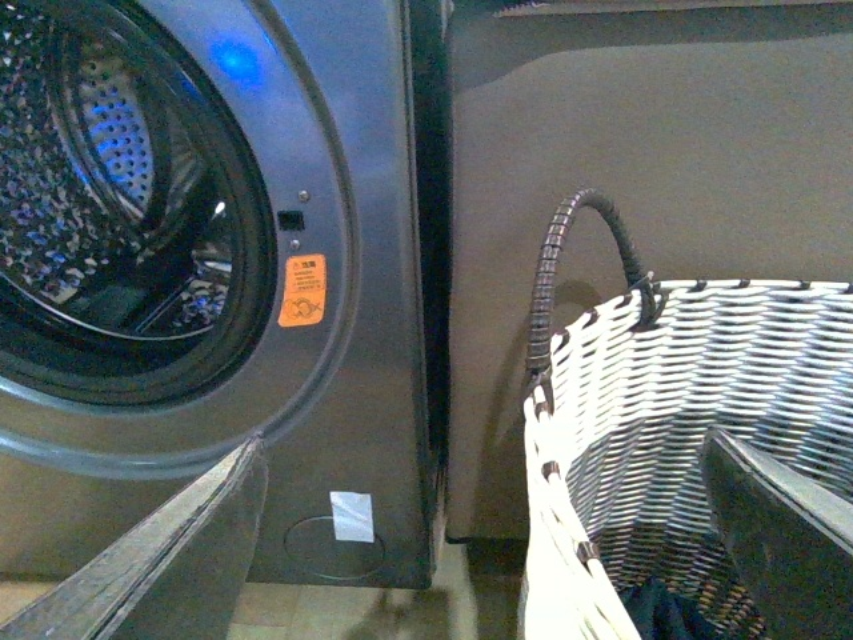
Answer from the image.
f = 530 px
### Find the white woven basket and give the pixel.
column 693, row 362

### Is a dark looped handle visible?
Yes.

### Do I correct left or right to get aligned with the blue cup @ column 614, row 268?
Blue cup not found.

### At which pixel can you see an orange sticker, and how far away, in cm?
column 303, row 292, 41.9 centimeters

